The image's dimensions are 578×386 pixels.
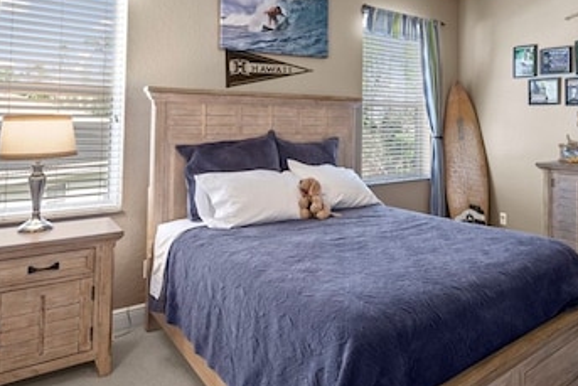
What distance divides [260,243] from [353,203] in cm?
97

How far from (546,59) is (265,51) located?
244 cm

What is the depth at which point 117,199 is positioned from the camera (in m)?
3.16

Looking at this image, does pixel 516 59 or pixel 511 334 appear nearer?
pixel 511 334

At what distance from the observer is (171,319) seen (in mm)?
2619

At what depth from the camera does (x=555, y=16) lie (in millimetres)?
3525

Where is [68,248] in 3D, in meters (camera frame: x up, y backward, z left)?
(-0.24, -2.51, 1.00)

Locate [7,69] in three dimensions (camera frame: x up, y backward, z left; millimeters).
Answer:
(687, -2833, 1466)

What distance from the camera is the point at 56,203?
3.04 m

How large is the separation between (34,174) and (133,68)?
86 centimetres

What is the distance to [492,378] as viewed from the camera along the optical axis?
1.54m

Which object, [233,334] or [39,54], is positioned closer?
[233,334]

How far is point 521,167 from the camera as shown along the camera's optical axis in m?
3.96

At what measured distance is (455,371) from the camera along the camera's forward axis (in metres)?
1.50

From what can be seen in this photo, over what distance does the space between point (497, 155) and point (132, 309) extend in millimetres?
3295

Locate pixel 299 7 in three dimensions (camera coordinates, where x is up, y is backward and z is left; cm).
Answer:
(145, -352, -10)

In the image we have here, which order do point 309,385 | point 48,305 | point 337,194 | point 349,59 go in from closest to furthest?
1. point 309,385
2. point 48,305
3. point 337,194
4. point 349,59

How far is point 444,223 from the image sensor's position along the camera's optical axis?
252 cm

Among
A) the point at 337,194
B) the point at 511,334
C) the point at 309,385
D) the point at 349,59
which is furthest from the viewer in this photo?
the point at 349,59

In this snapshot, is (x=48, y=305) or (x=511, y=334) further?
(x=48, y=305)

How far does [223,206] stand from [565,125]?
9.56 feet

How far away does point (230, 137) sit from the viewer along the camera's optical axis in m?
3.30

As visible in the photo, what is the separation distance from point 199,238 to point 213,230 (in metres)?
0.13
